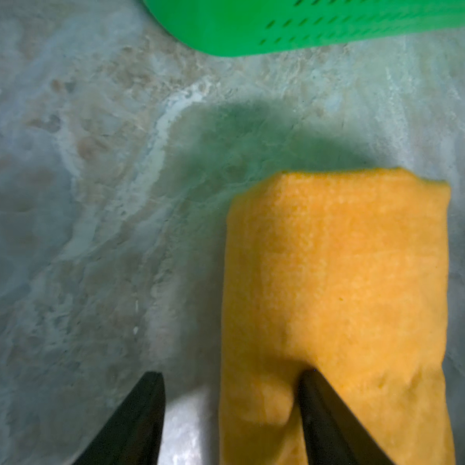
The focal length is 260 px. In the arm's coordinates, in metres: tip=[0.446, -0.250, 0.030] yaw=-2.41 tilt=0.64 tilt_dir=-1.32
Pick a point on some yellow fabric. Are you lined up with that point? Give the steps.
Yellow fabric: pixel (335, 278)
Spot straight below the gripper: (233, 380)
Error right in the image ≈ 0.032 m
Error up in the image ≈ 0.034 m
Image right, in the arm's axes = (cos(yaw), sin(yaw)) = (cos(-2.41), sin(-2.41)) = (-0.744, -0.668)
Image up, in the arm's axes = (-sin(yaw), cos(yaw)) = (0.668, -0.744)
Move = error right × image right + error up × image up = 0.032 × (-0.744, -0.668) + 0.034 × (0.668, -0.744) = (-0.001, -0.047) m
Target = tip + move = (0.446, -0.250) + (-0.001, -0.047) = (0.445, -0.297) m
Length of the move = √((-0.001)² + (-0.047)²) = 0.047 m
Lined up (within 0.02 m)? 0.047 ≥ 0.02, so no
